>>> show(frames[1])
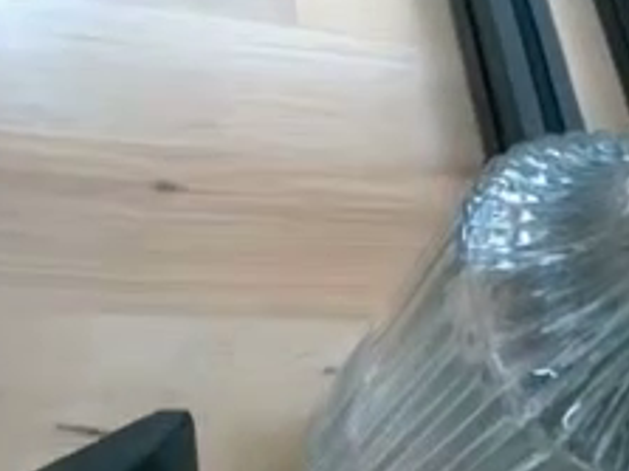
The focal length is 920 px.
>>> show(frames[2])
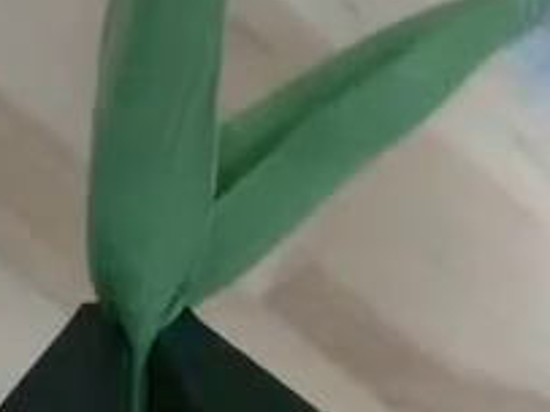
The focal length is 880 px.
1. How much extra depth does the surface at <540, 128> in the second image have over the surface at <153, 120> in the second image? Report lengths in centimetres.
6.5 cm
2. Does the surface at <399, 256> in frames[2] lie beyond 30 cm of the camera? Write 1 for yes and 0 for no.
0
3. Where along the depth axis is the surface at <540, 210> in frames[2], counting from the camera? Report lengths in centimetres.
17.3 cm
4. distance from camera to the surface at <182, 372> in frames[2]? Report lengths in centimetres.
8.4 cm
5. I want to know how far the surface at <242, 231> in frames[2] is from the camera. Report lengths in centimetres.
12.1 cm
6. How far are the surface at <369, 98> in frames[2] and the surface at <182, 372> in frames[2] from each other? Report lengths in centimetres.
6.4 cm
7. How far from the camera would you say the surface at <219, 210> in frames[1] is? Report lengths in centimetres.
21.9 cm
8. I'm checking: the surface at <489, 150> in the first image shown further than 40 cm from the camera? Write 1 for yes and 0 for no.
0
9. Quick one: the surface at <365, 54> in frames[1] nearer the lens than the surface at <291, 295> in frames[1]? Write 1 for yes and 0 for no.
0
